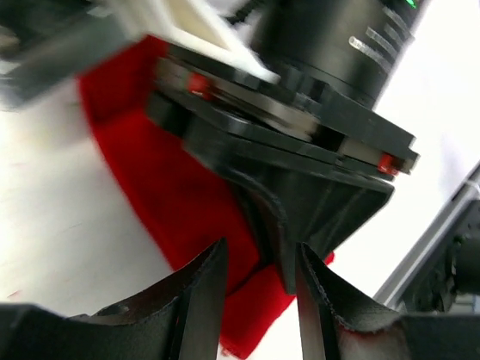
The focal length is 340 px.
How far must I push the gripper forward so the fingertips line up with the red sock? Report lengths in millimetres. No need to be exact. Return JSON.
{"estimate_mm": 29}
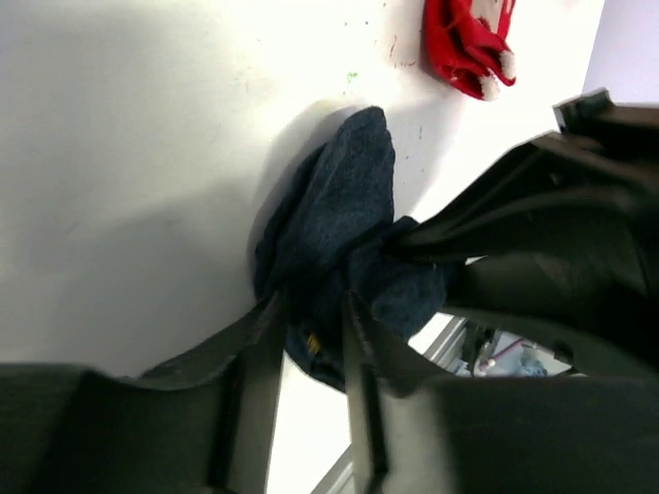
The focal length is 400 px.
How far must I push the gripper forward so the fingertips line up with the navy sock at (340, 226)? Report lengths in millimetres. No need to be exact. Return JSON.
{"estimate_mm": 26}
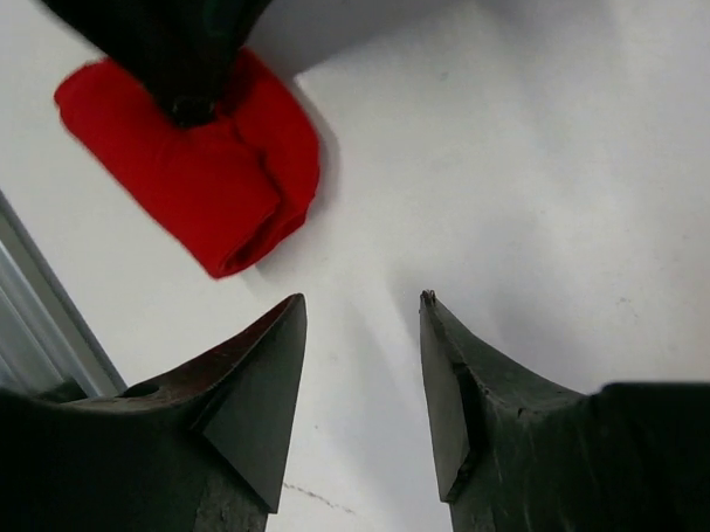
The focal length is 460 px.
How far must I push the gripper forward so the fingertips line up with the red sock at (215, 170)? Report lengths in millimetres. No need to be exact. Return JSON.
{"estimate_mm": 54}
